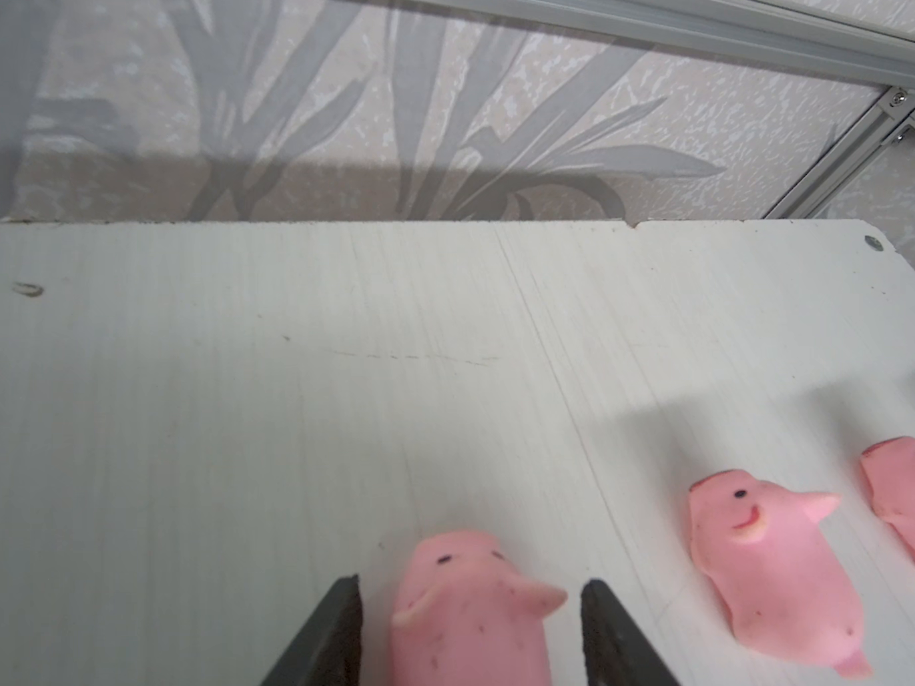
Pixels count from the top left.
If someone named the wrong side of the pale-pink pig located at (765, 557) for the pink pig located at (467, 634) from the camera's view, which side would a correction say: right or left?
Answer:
left
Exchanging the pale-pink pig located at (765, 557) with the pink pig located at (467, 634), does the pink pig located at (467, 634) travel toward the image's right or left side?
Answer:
right
